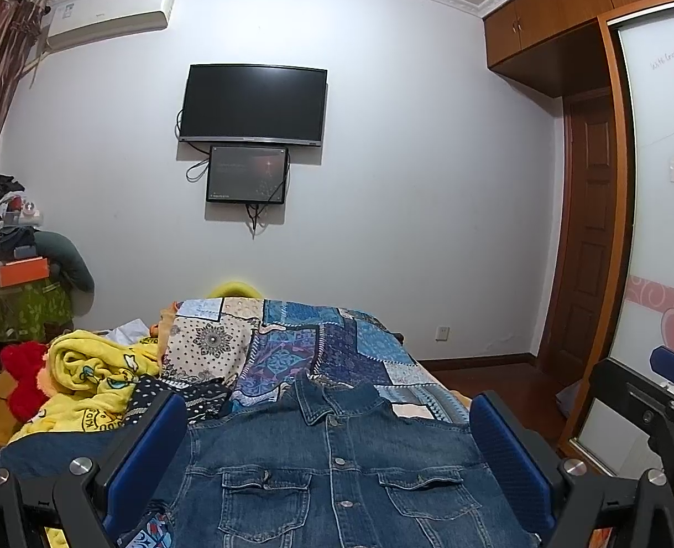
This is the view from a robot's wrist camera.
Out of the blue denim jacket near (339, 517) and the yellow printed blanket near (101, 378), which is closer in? the blue denim jacket
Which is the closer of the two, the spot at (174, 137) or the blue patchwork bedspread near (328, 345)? the blue patchwork bedspread near (328, 345)
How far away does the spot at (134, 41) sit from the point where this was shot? 1.35 meters
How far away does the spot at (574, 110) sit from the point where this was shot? 1.76 meters
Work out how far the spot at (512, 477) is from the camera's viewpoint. 0.08 meters
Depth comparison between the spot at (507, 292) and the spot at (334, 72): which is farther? the spot at (507, 292)
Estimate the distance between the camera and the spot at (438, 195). 1.89 meters
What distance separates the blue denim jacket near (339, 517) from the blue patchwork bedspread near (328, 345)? 0.57 meters
